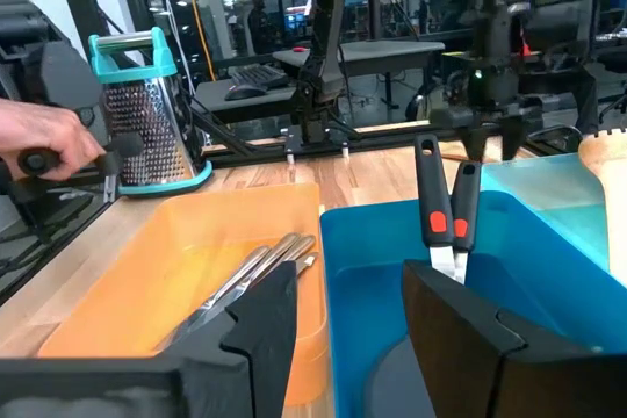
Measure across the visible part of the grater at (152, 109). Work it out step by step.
True size ≈ 12.9 cm
Edge pixels: (106, 120), (185, 103)
Size in pixels = sqrt((185 - 106)^2 + (120 - 103)^2) = 81 px
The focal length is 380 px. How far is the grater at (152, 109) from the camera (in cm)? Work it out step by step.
Distance = focal length * true size / size in pixels = 380 * 12.9 / 81 = 60.5 cm
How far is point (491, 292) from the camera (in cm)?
33.9
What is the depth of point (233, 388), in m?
0.051
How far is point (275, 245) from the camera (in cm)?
41.6
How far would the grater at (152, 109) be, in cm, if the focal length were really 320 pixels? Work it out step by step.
Distance = focal length * true size / size in pixels = 320 * 12.9 / 81 = 51.0 cm
